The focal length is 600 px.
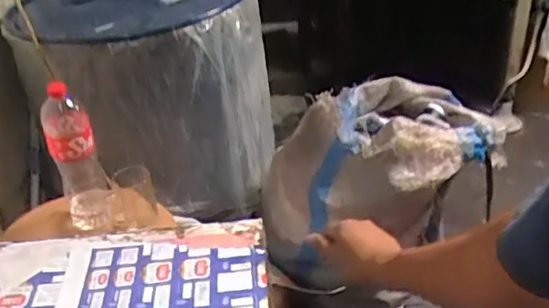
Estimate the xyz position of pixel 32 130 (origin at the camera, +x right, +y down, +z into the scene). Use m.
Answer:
(-0.627, -0.063, 1.516)

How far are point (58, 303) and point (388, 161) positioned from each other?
73.7cm

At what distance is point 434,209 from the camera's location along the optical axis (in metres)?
1.330

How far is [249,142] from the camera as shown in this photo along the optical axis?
1.394 m

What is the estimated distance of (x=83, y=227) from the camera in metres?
1.218

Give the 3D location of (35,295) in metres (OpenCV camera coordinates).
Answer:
(-0.296, 0.176, 0.717)

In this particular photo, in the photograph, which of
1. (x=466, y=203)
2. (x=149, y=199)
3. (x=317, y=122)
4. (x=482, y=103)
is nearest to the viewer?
(x=149, y=199)

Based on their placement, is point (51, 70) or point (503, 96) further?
point (503, 96)

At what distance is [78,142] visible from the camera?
108.9 centimetres

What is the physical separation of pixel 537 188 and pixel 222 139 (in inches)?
54.24

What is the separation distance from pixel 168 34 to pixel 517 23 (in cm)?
157.8

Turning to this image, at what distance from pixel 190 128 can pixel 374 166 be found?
38.5cm

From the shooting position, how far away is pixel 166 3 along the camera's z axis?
147.2 centimetres

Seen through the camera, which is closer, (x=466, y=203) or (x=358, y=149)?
(x=358, y=149)

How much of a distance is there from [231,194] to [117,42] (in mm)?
448

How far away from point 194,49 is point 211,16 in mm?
95

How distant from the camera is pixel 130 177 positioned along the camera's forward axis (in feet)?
3.894

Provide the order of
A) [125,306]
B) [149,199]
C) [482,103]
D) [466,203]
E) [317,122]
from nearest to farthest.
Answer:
[125,306]
[149,199]
[317,122]
[466,203]
[482,103]

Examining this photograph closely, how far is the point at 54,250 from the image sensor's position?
788 mm

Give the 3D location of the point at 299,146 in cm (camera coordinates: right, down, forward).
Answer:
(5.4, -1.6, 129.5)

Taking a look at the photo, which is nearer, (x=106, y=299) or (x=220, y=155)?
(x=106, y=299)

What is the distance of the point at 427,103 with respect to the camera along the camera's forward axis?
4.787ft

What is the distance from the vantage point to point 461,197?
1.889 metres
